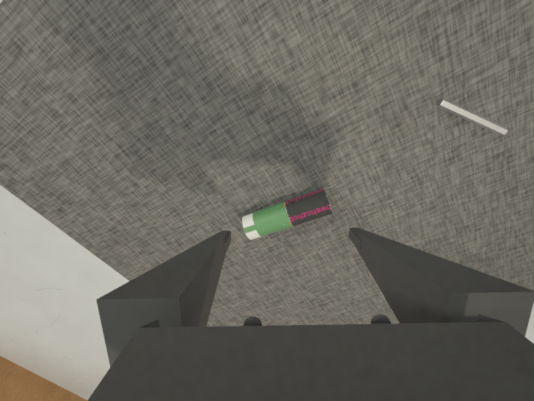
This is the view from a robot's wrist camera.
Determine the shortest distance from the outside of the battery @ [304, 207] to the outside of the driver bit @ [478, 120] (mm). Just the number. 92
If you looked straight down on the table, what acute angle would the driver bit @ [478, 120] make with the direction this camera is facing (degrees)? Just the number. 69
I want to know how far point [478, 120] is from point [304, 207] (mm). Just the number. 130
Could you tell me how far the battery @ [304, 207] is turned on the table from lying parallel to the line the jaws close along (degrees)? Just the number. 21
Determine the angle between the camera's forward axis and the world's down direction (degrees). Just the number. 33
